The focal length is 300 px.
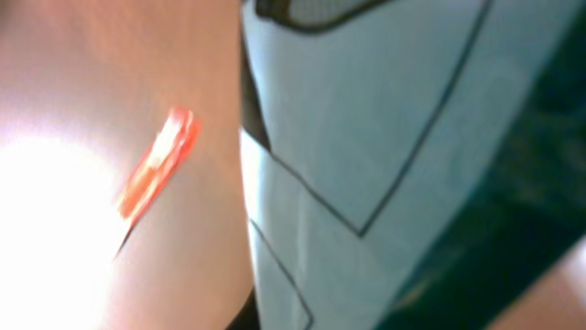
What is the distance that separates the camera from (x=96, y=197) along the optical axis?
0.296 meters

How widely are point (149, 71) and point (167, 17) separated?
5.9cm

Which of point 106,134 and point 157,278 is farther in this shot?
point 157,278

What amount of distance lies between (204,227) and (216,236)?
17 millimetres

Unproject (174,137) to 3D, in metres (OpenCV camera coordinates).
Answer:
(-0.122, -0.027, 0.313)

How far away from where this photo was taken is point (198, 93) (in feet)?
1.041

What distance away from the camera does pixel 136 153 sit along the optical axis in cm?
30.4

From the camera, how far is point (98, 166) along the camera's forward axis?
0.967ft

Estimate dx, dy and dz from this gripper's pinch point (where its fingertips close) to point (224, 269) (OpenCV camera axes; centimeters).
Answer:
(-7.5, 8.6, 24.4)

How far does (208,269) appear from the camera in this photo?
1.094 feet

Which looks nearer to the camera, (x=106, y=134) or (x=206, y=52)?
(x=106, y=134)

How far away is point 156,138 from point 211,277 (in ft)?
0.539

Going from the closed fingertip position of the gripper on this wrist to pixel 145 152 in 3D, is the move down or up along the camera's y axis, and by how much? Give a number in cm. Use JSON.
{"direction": "up", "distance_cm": 4.6}

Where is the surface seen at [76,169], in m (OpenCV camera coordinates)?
(-0.210, 0.005, 0.289)

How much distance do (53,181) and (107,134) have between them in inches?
2.61

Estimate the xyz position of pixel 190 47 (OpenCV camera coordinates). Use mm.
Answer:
(-105, -123, 312)

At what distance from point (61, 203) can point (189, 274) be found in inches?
5.76

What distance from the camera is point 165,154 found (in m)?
0.312

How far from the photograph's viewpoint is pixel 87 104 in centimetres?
28.8

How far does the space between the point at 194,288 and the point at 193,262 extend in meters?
0.030

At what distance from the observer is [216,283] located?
0.337 meters

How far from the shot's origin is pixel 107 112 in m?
0.294

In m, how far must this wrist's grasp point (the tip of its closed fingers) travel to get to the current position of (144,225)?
0.267
